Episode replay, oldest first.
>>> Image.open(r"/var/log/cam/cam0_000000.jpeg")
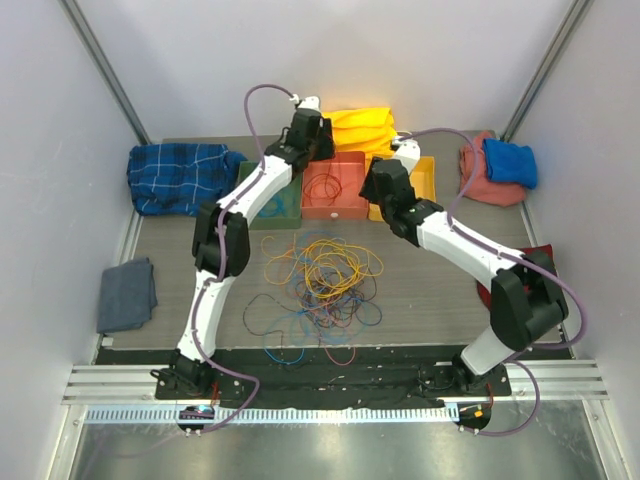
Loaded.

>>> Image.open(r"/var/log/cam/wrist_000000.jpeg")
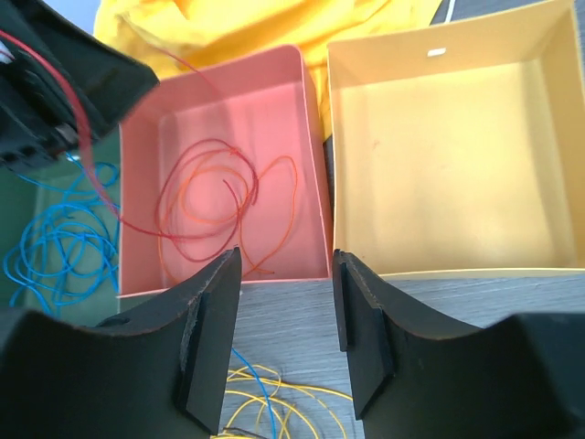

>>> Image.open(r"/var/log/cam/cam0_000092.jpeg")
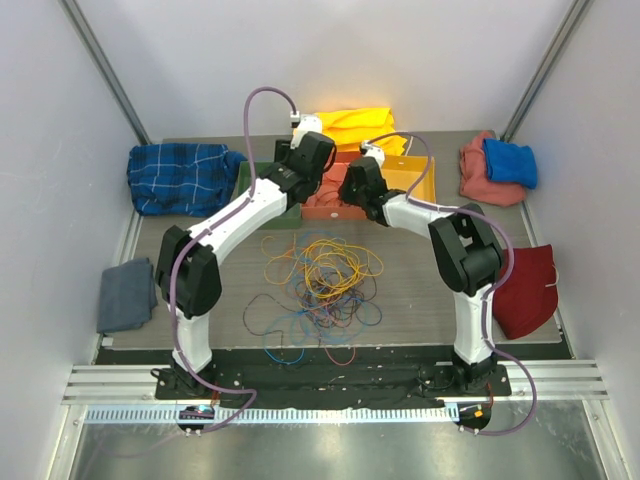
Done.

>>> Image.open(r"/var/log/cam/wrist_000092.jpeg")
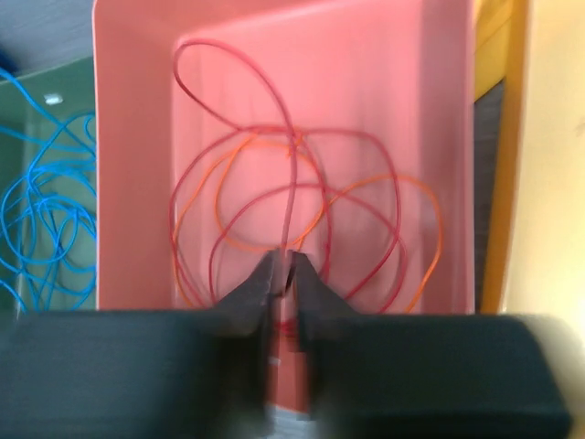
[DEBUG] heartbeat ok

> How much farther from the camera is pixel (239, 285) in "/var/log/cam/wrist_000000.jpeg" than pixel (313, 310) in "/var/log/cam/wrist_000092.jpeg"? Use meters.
0.061 meters
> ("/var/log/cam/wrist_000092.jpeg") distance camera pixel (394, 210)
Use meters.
About 0.185 meters
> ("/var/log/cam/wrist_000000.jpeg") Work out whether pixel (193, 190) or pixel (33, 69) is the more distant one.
Pixel (193, 190)
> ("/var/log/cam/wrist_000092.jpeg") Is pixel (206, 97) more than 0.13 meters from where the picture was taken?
Yes
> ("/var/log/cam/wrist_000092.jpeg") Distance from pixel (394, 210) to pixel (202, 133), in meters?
About 0.131 meters
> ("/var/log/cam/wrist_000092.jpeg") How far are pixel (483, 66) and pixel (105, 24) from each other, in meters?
About 0.196 meters
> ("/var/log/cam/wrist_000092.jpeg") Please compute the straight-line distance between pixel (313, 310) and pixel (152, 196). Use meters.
About 0.171 meters
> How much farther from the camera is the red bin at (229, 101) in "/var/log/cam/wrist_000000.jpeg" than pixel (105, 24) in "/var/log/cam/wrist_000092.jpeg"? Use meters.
0.182 meters
